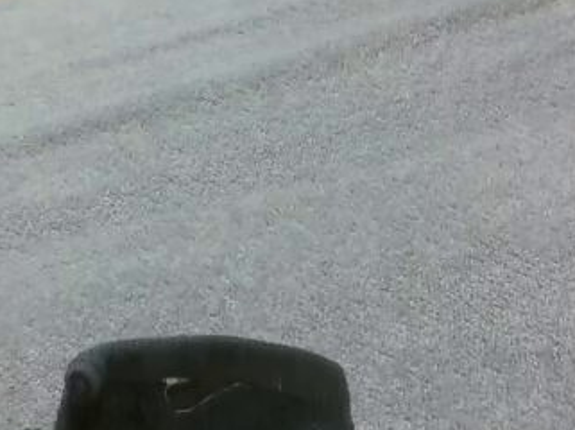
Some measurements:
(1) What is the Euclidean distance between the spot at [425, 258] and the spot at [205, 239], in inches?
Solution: About 2.9 in.
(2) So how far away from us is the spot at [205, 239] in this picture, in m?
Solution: Estimated at 0.369 m.
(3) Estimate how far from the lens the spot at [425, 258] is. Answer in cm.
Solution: 35.2 cm or so.
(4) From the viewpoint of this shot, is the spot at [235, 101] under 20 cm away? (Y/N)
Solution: N
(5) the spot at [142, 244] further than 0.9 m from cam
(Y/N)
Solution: N
